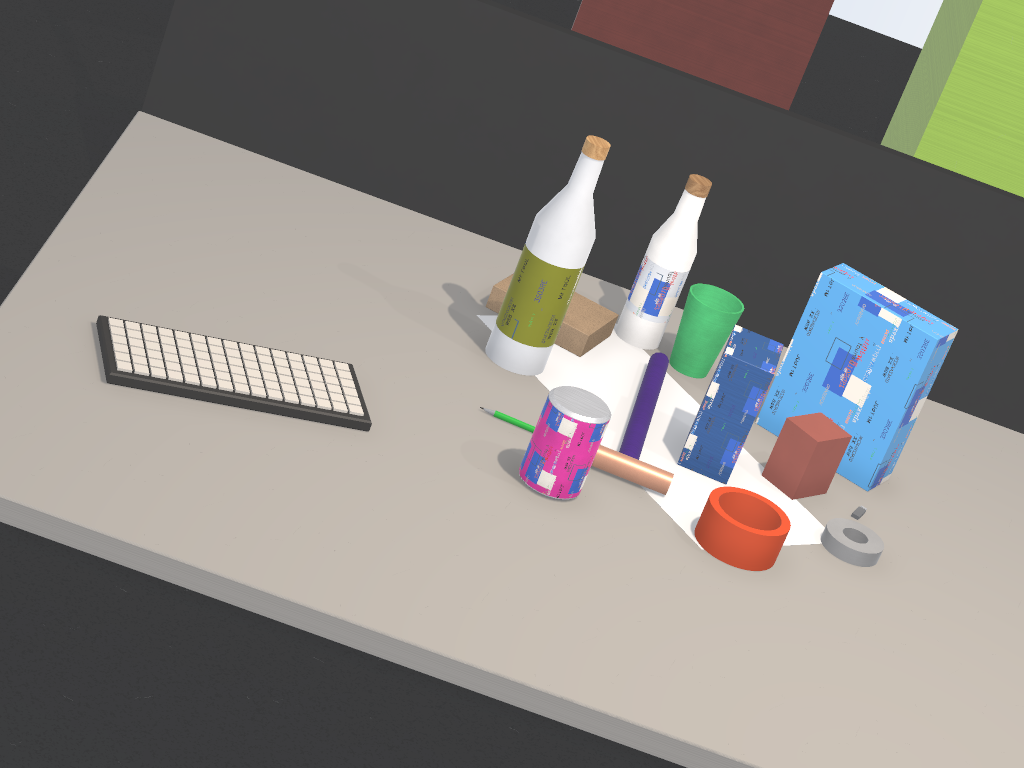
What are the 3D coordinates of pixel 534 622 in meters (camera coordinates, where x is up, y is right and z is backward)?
(-0.245, 0.023, -2.823)

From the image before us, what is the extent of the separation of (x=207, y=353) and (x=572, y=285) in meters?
0.474

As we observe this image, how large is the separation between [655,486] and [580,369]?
0.278m

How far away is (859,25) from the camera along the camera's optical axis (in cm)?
769.1

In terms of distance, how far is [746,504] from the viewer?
313.6cm

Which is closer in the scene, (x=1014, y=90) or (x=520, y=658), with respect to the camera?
(x=520, y=658)

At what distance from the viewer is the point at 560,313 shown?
329.1 cm

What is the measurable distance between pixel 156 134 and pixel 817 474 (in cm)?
97.9

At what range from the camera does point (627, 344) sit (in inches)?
137.60

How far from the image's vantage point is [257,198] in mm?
3503

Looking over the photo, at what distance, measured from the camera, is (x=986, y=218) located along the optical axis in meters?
3.670

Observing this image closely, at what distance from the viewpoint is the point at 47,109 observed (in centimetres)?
534.7

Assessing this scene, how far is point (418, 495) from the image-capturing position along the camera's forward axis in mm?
2972

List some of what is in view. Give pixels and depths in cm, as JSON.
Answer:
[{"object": "cup", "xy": [704, 329], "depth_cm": 343.6}, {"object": "bottle", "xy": [548, 270], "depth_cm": 325.2}]

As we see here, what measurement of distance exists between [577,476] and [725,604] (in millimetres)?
221

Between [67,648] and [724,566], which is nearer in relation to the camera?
[724,566]

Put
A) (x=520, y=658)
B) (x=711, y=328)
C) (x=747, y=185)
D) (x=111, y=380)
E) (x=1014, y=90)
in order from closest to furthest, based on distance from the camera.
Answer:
(x=520, y=658) < (x=111, y=380) < (x=711, y=328) < (x=747, y=185) < (x=1014, y=90)

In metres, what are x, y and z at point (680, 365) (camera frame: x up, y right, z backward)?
(0.023, 0.213, -3.470)
